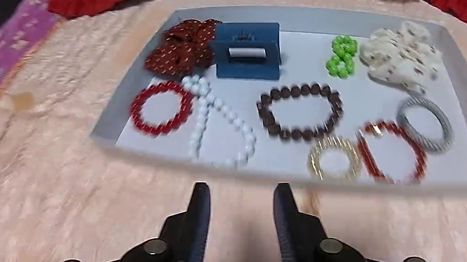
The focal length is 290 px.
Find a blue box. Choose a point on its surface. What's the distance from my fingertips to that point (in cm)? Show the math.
Where the fingertips would meet: at (238, 198), depth ≈ 12.9 cm
Blue box: at (248, 56), depth ≈ 27.7 cm
Ahead = object depth - fingertip depth = 27.7 - 12.9 = 14.8 cm
Right of the fingertips ≈ 1.1 cm
Down from the fingertips ≈ -9.8 cm
Total distance = √(ahead² + right² + down²) = √(14.8² + 1.1² + (-9.8)²) = 17.8 cm
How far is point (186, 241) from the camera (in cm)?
8.1
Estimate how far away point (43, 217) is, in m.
0.20
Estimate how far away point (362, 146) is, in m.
0.21
